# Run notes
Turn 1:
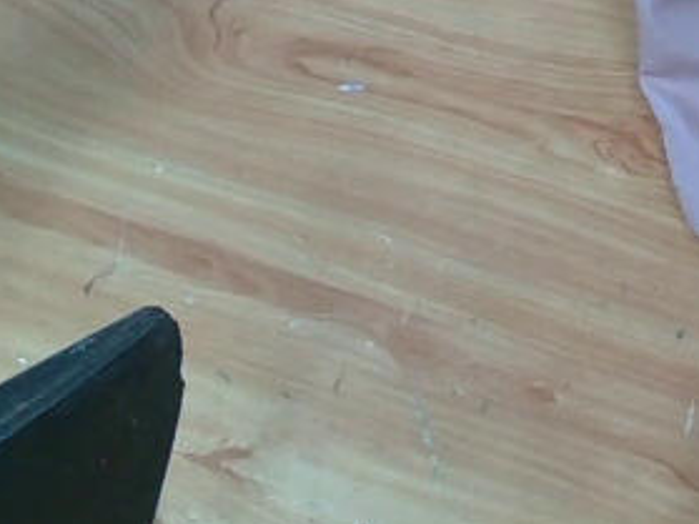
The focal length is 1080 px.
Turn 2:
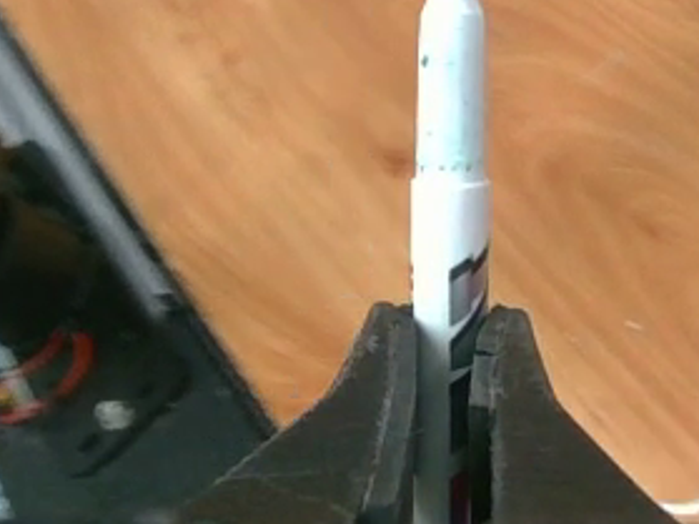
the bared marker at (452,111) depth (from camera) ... 12.9 cm.
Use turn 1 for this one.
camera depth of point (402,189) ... 40.6 cm.
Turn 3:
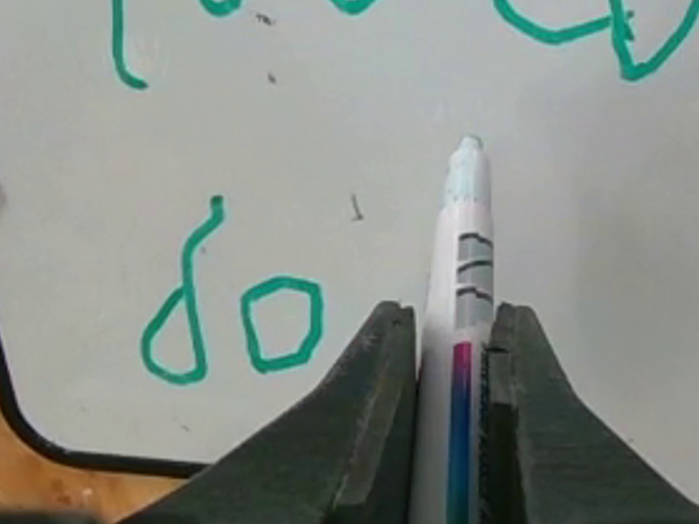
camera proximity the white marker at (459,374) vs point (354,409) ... Point (354,409).
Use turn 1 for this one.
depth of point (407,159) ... 41.0 cm.
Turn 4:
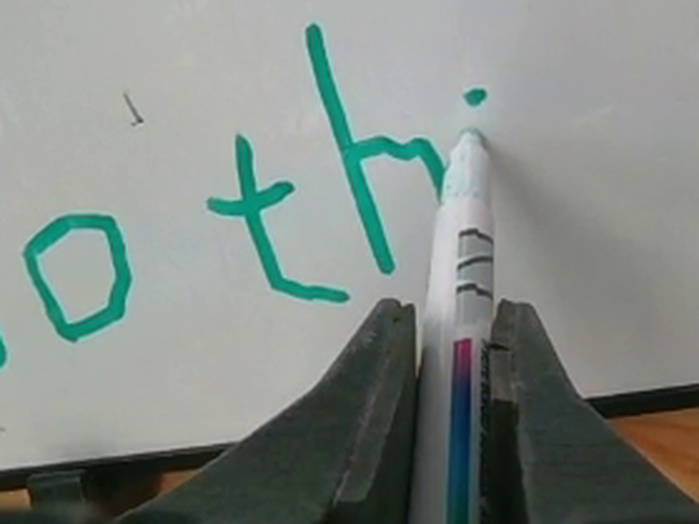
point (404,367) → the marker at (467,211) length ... 5.7 cm.
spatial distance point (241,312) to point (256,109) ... 4.6 cm.
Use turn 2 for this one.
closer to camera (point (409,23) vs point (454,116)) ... Point (454,116).
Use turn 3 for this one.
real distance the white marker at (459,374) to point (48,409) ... 20.8 cm.
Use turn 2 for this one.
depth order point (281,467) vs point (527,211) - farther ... Point (527,211).
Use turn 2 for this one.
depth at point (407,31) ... 53.0 cm.
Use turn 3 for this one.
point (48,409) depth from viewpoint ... 31.4 cm.
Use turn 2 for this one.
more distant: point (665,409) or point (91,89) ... Point (91,89).
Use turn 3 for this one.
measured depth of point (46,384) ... 31.0 cm.
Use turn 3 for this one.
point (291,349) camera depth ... 28.1 cm.
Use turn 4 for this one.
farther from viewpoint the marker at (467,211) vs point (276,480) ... The marker at (467,211).
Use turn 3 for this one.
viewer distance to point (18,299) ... 29.8 cm.
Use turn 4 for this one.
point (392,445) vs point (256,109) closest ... Point (392,445).
